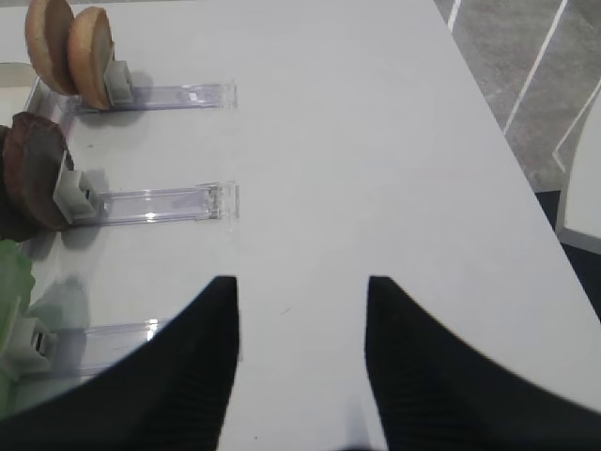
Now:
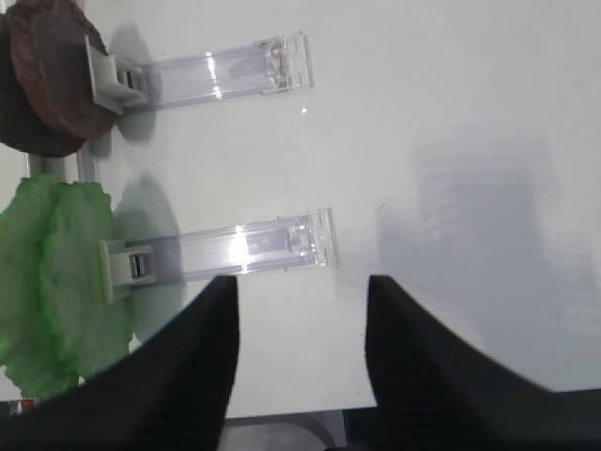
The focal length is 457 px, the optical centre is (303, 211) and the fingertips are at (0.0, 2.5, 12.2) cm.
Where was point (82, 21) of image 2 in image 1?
[64, 147]
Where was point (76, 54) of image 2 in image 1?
[52, 165]
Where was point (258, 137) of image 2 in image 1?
[186, 251]
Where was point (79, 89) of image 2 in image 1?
[45, 186]
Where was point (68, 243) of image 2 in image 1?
out of view
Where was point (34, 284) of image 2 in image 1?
out of view
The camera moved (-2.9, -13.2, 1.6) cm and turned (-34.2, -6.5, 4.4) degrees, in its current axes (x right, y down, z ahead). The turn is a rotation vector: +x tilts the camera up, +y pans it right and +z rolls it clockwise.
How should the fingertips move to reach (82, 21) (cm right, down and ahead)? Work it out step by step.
Same point in image 1: (64, 147)
Lens distortion: small
With the camera's turn undone = (64, 147) rotated by (34.2, 6.5, -4.4) degrees = (50, -161)
Shift in y = -161 − 21 = -182 px
Pixels from centre = -161 − 211 = -372 px
Depth = (focal length × move down − pixels from centre × move ahead) ÷ shift = (457 × (-13.2) − (-372) × 1.6) ÷ (-182) = (-6032.4 − (-595.2)) ÷ (-182) = -5437.2 ÷ (-182) = 29.9 cm
Right of the camera ≈ -14.3 cm
Down from the camera ≈ -12.3 cm
From the fingertips = (right, down, depth) − fingertips = (-14.3, -12.3, 29.9) − (0.0, 2.5, 12.2) = (-14.3, -14.8, 17.7) cm
Is that point where the fingertips would close? no
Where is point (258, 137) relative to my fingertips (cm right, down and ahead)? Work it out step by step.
Same point in image 1: (186, 251)
Lens distortion: small
With the camera's turn undone = (186, 251) rotated by (34.2, 6.5, -4.4) degrees = (222, -33)
Shift in y = -33 − 137 = -170 px
Pixels from centre = -33 − 211 = -244 px
Depth = (focal length × move down − pixels from centre × move ahead) ÷ shift = (457 × (-13.2) − (-244) × 1.6) ÷ (-170) = (-6032.4 − (-390.4)) ÷ (-170) = -5642 ÷ (-170) = 33.2 cm
Right of the camera = (x − centre x) × depth ÷ focal length = (258 − 303) × 33.2 ÷ 457 = -3.3 cm
Down from the camera = (y − centre y) × depth ÷ focal length = (137 − 211) × 33.2 ÷ 457 = -5.4 cm
From the fingertips = (right, down, depth) − fingertips = (-3.3, -5.4, 33.2) − (0.0, 2.5, 12.2) = (-3.3, -7.9, 21.0) cm
Is that point where the fingertips would close? no
